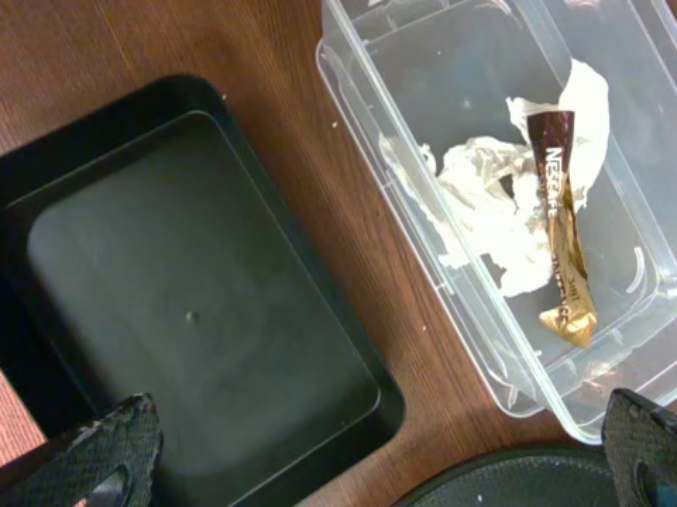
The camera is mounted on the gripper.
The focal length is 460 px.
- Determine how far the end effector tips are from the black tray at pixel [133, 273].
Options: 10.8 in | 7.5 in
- 10.8 in
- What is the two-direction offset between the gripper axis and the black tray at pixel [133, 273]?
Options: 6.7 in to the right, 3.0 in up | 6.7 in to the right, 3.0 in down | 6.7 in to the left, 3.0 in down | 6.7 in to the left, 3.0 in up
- 6.7 in to the left, 3.0 in down
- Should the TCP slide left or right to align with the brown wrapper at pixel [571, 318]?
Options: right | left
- right
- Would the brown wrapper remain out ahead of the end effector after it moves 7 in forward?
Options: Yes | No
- Yes
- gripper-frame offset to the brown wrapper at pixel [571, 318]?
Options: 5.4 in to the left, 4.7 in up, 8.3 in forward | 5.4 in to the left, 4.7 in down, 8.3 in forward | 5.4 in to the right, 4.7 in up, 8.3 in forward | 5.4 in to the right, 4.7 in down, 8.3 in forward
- 5.4 in to the right, 4.7 in down, 8.3 in forward
